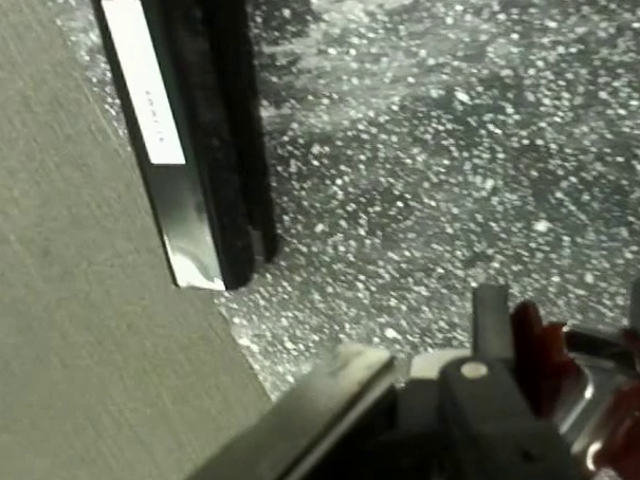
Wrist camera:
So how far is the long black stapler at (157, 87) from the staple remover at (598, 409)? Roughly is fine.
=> 7 inches
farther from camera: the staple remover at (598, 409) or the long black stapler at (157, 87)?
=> the long black stapler
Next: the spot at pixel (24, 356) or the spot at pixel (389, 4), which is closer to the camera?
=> the spot at pixel (389, 4)
